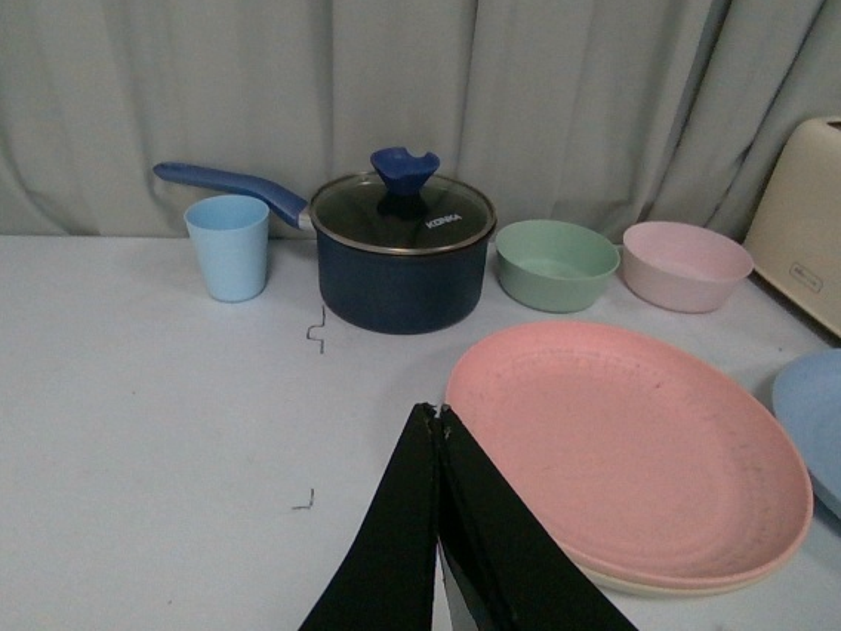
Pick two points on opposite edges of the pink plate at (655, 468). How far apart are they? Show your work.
Physical size ≈ 22.7 cm
Edge pixels: (540, 323), (747, 582)
Apparent size = √((747 - 540)² + (582 - 323)²) = 332 px
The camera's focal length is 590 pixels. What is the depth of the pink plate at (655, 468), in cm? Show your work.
Depth = focal length · physical size / apparent size = 590 · 22.7 / 332 = 40.3 cm
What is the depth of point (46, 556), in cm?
34.5
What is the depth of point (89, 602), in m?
0.323
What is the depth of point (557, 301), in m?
0.553
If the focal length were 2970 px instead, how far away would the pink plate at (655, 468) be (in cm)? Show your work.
Depth = focal length · physical size / apparent size = 2970 · 22.7 / 332 = 203.1 cm
